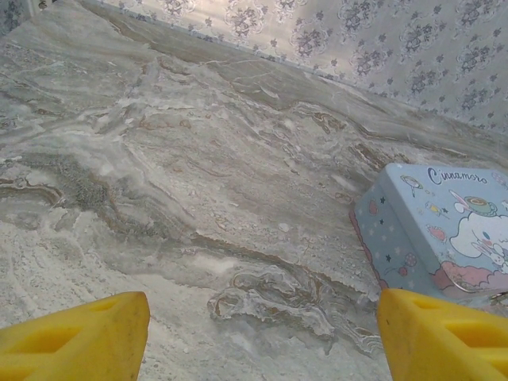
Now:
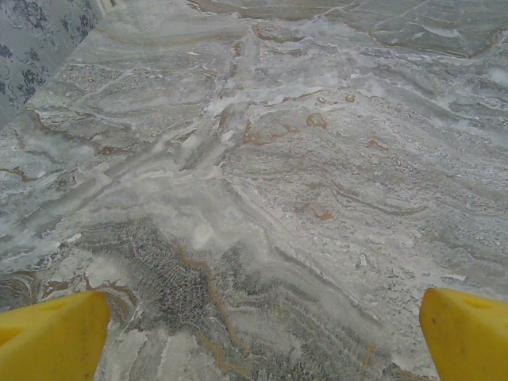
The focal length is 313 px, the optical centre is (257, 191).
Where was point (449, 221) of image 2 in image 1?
[239, 182]
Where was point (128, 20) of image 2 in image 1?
[59, 22]
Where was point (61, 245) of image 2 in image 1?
[6, 160]
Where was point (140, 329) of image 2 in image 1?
[63, 207]
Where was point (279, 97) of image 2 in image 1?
[166, 106]
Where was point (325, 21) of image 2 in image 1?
[206, 68]
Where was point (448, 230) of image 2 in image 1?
[238, 186]
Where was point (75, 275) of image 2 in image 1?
[18, 177]
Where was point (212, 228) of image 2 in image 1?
[113, 167]
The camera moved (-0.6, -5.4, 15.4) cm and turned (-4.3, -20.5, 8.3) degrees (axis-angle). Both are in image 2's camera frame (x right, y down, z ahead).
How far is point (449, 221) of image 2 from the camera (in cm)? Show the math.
In image 1: (239, 182)
Lens distortion: small
With the camera's turn undone = (239, 182) rotated by (4.3, 20.5, -8.3) degrees = (351, 152)
Parallax in x = 351 - 449 = -98 px
Pixels from centre = 351 - 257 = 94 px
Depth = (focal length * move right - pixels from centre * move ahead) / parallax = (313 * (-0.6) - 94 * 15.4) / (-98) = (-187.8 - 1447.6) / (-98) = -1635.4 / (-98) = 16.7 cm
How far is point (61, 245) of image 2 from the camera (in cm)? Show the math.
In image 1: (6, 160)
Lens distortion: small
With the camera's turn undone = (6, 160) rotated by (4.3, 20.5, -8.3) degrees = (150, 167)
Parallax in x = 150 - 61 = 89 px
Pixels from centre = 150 - 257 = -107 px
Depth = (focal length * move right - pixels from centre * move ahead) / parallax = (313 * (-0.6) - (-107) * 15.4) / 89 = (-187.8 - (-1647.8)) / 89 = 1460 / 89 = 16.4 cm
